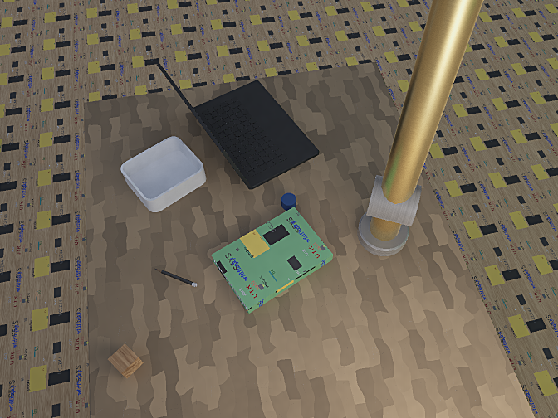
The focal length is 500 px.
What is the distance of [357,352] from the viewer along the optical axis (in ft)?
3.46

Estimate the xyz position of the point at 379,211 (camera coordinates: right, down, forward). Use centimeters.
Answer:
(21.3, 0.4, 104.3)

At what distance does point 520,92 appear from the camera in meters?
2.60

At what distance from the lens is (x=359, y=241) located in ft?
3.90

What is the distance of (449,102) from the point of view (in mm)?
2565

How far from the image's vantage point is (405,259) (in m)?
1.17

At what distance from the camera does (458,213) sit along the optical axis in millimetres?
2206

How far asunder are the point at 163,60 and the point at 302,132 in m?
1.64

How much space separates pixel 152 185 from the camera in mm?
1284

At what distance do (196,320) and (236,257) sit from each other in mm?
162

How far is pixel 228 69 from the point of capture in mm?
2697

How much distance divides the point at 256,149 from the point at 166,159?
0.768ft

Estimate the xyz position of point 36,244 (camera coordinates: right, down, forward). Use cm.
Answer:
(-100.5, 14.7, 215.1)

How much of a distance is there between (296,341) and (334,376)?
107 mm

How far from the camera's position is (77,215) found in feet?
7.30

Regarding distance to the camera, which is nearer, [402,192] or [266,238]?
[402,192]

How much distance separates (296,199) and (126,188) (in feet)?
1.40

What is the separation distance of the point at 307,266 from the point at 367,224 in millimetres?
181

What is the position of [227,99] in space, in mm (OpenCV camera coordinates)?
(-146, -311, 1427)
